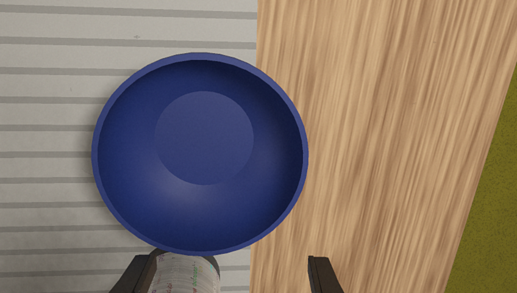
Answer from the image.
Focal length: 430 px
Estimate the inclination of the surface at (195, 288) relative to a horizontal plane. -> about 90°
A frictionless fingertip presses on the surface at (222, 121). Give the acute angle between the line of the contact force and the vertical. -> about 0°
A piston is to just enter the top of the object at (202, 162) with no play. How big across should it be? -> about 5 inches
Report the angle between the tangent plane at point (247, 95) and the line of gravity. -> about 52°
